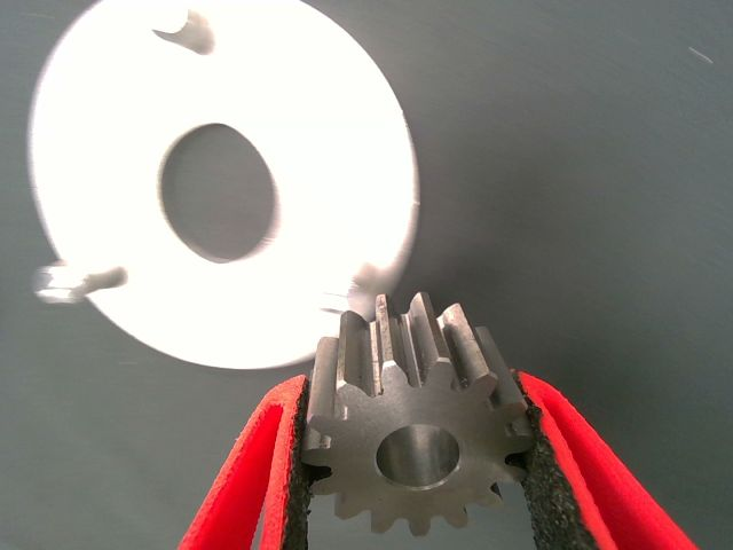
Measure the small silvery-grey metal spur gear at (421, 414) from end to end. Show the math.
Physical span: about 3.9 cm
Edge pixels: (309, 403), (528, 426)
Apparent span = sqrt((528 - 309)^2 + (426 - 403)^2) = 220 px
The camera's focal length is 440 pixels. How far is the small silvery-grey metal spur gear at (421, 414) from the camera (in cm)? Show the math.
Depth = focal length * physical span / apparent span = 440 * 3.9 / 220 = 7.8 cm
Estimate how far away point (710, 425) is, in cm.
16.4
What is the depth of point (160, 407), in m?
0.190
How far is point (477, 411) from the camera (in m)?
0.076
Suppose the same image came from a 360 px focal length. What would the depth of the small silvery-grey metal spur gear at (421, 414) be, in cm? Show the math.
Depth = focal length * physical span / apparent span = 360 * 3.9 / 220 = 6.4 cm
